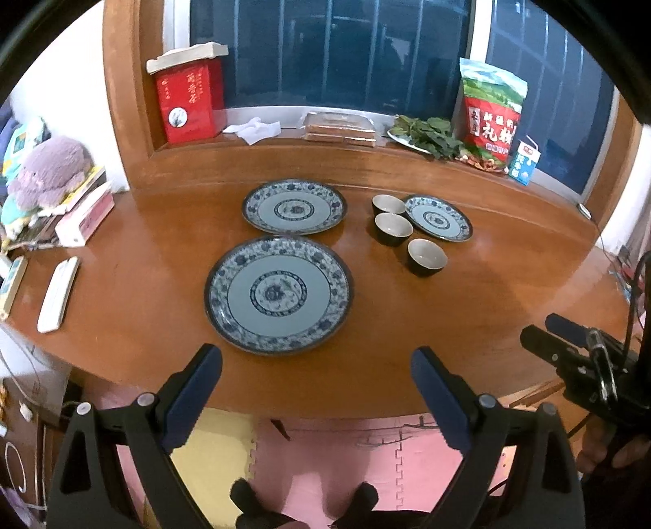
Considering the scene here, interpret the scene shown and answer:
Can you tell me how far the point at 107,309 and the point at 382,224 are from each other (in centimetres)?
43.4

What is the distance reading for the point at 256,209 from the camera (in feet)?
1.33

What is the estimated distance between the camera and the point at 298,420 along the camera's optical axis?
0.687 feet

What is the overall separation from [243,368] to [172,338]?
0.315 feet

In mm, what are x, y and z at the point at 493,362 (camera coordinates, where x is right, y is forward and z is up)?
(227, 247, -109)

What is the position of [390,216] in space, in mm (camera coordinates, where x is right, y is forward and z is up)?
(118, 373, 97)

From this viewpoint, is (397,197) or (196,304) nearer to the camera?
(196,304)

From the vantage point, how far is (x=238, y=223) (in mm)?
391

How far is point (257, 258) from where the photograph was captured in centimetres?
32.8

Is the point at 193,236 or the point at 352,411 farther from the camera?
the point at 193,236

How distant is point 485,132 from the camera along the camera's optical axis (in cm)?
36.9

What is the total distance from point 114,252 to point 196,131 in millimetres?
301

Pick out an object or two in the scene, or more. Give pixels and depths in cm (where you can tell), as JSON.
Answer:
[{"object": "red snack bag", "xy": [490, 110], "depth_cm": 33.2}, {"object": "small milk carton", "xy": [525, 161]}, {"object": "red tin box", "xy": [187, 102], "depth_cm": 36.9}]

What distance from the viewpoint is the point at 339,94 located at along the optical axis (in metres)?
0.46

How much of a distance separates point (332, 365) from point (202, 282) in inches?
7.76

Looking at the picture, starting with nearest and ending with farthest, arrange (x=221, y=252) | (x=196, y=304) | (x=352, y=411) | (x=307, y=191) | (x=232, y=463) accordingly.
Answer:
(x=352, y=411), (x=196, y=304), (x=221, y=252), (x=307, y=191), (x=232, y=463)

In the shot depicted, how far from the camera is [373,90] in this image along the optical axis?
1.450ft

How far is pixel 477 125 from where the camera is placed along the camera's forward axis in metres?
0.38
